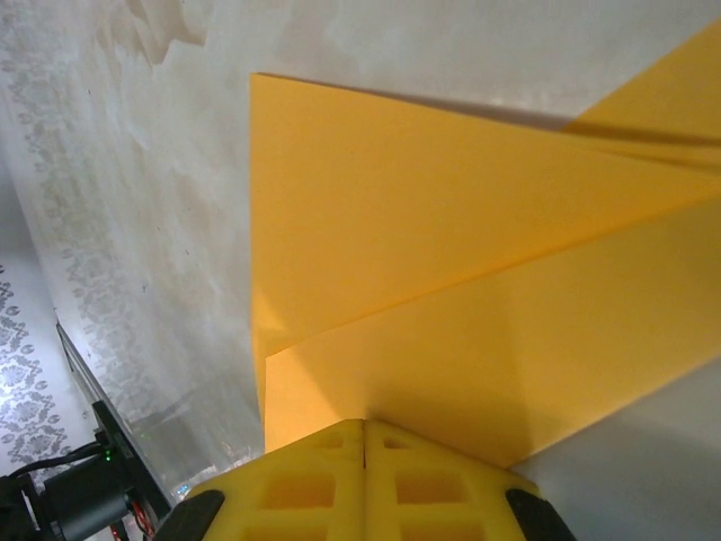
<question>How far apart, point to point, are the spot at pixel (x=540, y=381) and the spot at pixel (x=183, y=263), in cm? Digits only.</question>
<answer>12.6</answer>
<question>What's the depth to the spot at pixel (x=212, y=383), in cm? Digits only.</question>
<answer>16.6</answer>
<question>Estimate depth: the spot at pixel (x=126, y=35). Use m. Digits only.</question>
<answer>0.130</answer>
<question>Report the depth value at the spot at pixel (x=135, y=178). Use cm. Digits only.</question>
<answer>16.4</answer>
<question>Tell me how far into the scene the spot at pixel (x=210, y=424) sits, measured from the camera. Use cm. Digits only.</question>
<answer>18.5</answer>
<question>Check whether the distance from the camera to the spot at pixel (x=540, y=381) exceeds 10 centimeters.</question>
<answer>No</answer>
